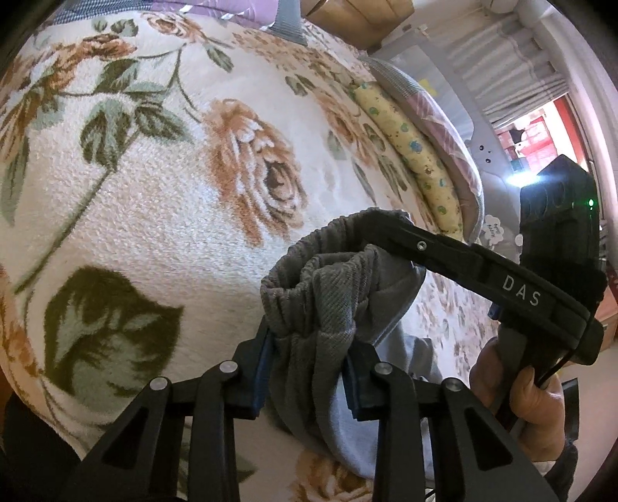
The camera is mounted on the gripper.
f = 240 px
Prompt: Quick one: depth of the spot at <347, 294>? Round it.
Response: Depth: 9 cm.

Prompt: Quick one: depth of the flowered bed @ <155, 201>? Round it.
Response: Depth: 12 cm.

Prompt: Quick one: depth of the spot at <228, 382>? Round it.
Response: Depth: 7 cm.

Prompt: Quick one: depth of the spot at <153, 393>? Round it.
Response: Depth: 6 cm.

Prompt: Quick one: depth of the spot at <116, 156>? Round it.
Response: Depth: 10 cm.

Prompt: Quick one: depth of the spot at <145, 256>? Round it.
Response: Depth: 11 cm.

